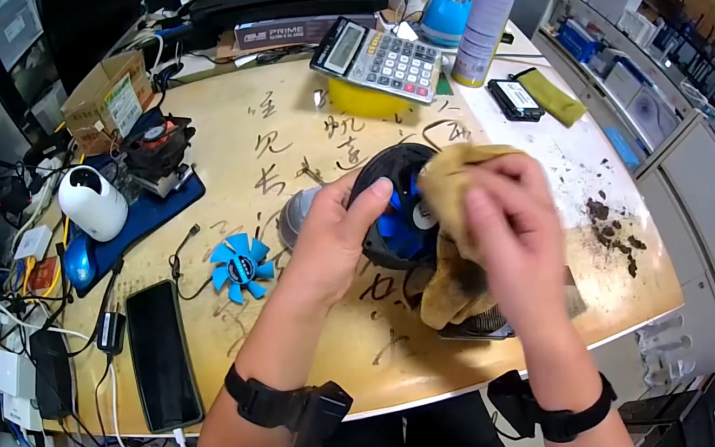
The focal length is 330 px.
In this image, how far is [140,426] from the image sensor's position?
0.259 metres

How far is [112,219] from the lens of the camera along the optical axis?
1.182ft

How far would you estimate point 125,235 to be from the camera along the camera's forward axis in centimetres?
38.4

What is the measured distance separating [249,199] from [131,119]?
0.323 m

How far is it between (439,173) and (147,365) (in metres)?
0.777

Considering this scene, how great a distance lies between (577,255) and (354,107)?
1.287 feet

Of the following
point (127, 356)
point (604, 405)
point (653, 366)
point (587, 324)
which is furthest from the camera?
point (653, 366)

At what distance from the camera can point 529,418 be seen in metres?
0.219

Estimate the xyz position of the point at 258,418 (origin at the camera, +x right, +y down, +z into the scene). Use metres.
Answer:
(-0.083, 0.151, 0.224)

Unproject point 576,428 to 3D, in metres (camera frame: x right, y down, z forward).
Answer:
(0.167, 0.153, 0.177)

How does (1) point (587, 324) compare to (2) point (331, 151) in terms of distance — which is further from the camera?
(2) point (331, 151)

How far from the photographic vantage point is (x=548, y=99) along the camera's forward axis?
0.538 metres

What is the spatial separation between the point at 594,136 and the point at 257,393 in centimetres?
68.1

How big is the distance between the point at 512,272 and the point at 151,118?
597 millimetres

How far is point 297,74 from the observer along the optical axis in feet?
1.813

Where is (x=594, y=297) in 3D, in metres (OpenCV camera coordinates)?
(0.314, 0.089, 0.351)

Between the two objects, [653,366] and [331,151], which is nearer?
[331,151]

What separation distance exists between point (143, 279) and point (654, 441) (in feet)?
3.892

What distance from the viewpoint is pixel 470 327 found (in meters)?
0.293

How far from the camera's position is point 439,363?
1.043ft

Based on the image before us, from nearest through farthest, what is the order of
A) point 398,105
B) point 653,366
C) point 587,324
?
point 587,324 → point 398,105 → point 653,366

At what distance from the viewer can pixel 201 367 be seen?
0.308m

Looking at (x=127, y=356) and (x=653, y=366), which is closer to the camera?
(x=127, y=356)
